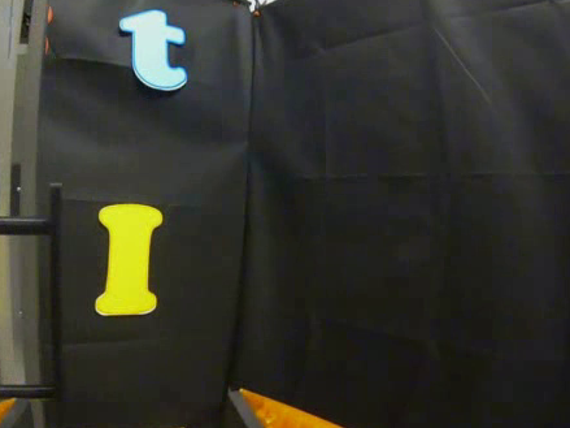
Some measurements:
Does the spot at (357, 370) lie beyond 200 cm of the camera? Return JSON.
=> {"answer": false}
Does the spot at (313, 141) lie beyond 60 cm of the camera? Return JSON.
=> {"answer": true}
Does the spot at (66, 68) lie beyond 50 cm of the camera? Return JSON.
=> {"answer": true}
Does the spot at (438, 1) lie beyond 40 cm of the camera? Return JSON.
=> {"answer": true}
Does the spot at (103, 150) lie beyond 65 cm of the camera? Return JSON.
=> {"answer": true}
Does the spot at (195, 7) lie beyond 50 cm of the camera? Return JSON.
=> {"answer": true}
Can you tell if the spot at (99, 185) is more than 50 cm away from the camera? Return JSON.
=> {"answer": true}
Based on this photo, what's the distance between the spot at (195, 7) and the spot at (438, 1) (centimeters)? Return JSON.
=> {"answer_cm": 77.1}
